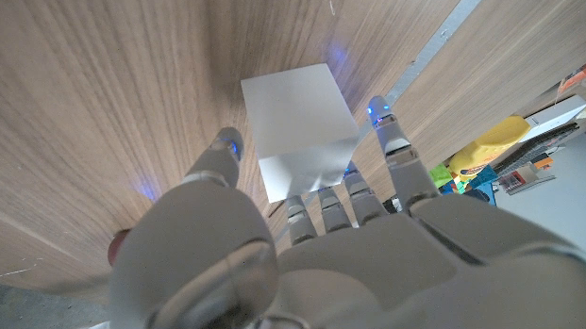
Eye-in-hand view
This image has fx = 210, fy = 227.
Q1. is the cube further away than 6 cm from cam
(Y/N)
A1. Y

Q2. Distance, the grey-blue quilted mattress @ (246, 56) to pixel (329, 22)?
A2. grey-blue quilted mattress not found

